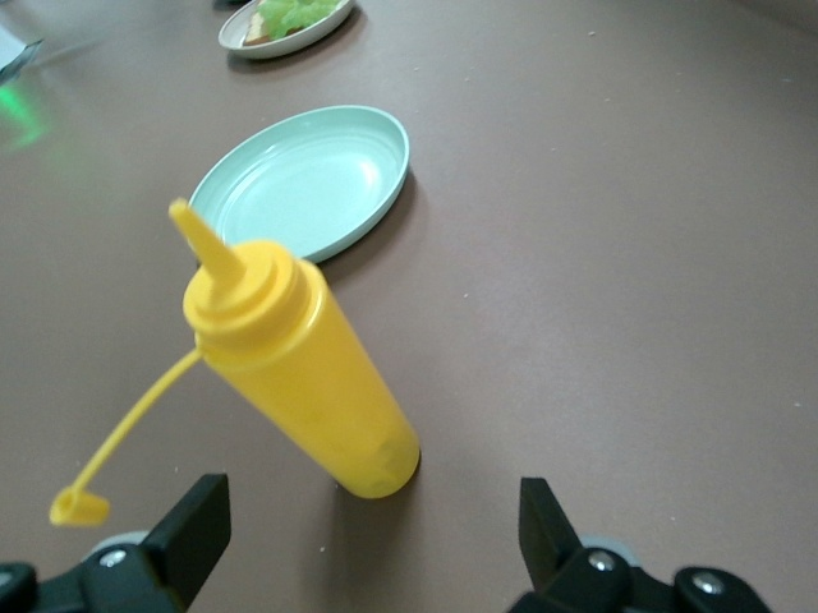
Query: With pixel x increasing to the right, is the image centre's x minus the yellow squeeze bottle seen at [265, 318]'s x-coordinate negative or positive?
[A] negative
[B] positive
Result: B
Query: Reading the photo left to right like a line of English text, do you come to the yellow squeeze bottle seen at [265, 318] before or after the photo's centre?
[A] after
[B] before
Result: B
